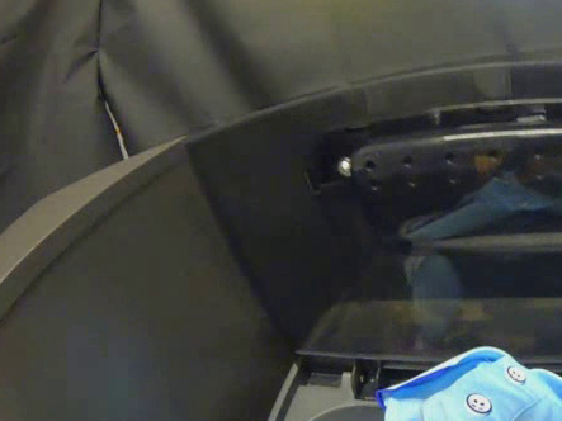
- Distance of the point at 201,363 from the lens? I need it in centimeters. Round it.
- The point at 201,363 sits about 28 cm away.
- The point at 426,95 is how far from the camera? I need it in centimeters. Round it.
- Somewhere near 18 cm.
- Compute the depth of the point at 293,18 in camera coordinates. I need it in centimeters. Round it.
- Its depth is about 77 cm.
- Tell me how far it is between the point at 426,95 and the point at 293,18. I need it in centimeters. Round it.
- approx 71 cm
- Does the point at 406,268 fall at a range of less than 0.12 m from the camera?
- No
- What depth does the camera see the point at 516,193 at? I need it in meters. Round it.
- Roughly 0.17 m.
